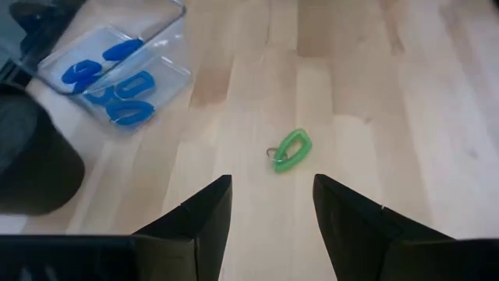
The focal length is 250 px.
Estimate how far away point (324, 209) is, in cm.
9.2
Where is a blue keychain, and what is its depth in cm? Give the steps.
Position in the image: (120, 51)
Endpoints: (105, 59), (142, 41)
Apparent span = sqrt((142 - 105)**2 + (59 - 41)**2) = 41 px
Physical span ~ 6.2 cm
Distance = focal length * physical span / apparent span = 250 * 6.2 / 41 = 37.8 cm
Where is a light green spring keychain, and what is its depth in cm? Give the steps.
Position in the image: (284, 162)
Endpoints: (274, 162), (308, 137)
Apparent span = sqrt((308 - 274)**2 + (162 - 137)**2) = 42 px
Physical span ~ 5.5 cm
Distance = focal length * physical span / apparent span = 250 * 5.5 / 42 = 32.7 cm
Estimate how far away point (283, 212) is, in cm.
28.2
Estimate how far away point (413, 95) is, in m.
0.348
